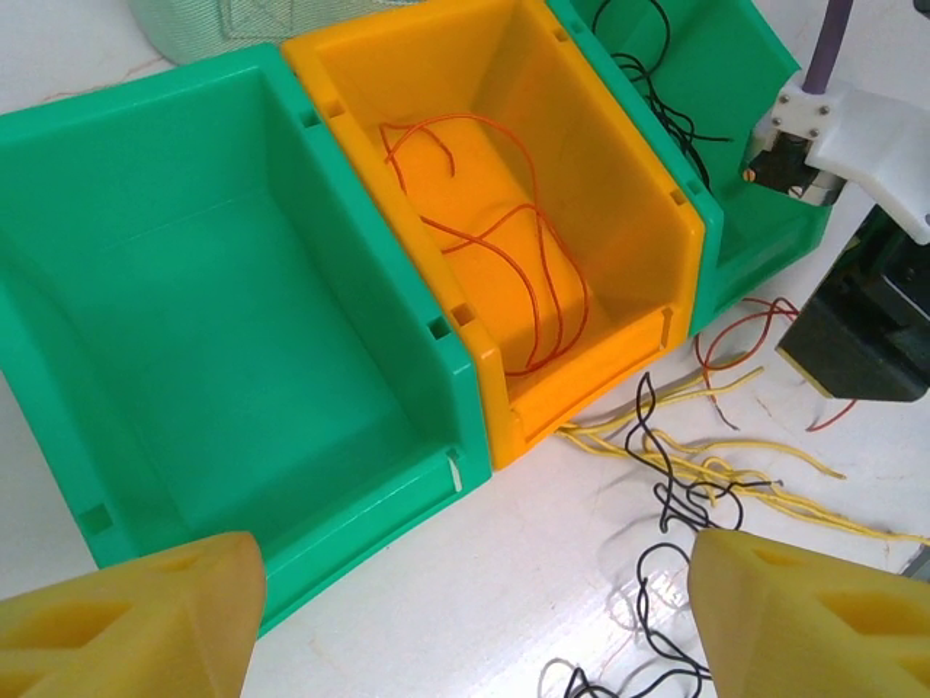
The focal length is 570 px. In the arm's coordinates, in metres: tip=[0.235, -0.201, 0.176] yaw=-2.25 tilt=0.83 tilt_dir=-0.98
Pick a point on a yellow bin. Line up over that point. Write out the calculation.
Yellow bin: at (467, 108)
Going straight down, the gripper lands at: (368, 554)
Gap right in the picture ≈ 0.045 m
Gap up in the picture ≈ 0.226 m
Picture right, in the arm's axes = (cos(yaw), sin(yaw)) = (cos(-2.25), sin(-2.25)) = (-0.628, -0.778)
Picture up, in the arm's axes = (-sin(yaw), cos(yaw)) = (0.778, -0.628)
Move = gap right × picture right + gap up × picture up = 0.045 × (-0.628, -0.778) + 0.226 × (0.778, -0.628) = (0.148, -0.177) m
Target = tip + move = (0.235, -0.201) + (0.148, -0.177) = (0.383, -0.378) m
Length of the move = √(0.148² + (-0.177)²) = 0.231 m
Lined up to begin with (within 0.02 m)? 0.231 ≥ 0.02, so no
